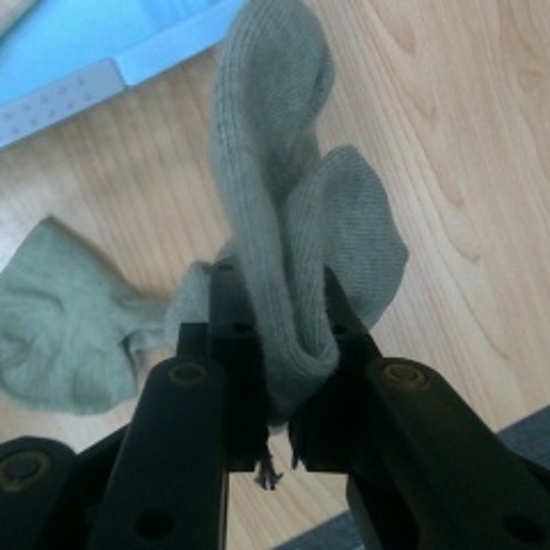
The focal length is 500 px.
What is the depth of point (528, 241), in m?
0.282
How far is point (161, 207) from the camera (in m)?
0.242
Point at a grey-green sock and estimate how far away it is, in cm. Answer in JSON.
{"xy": [65, 315], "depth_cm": 22.9}
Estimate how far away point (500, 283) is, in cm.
28.4
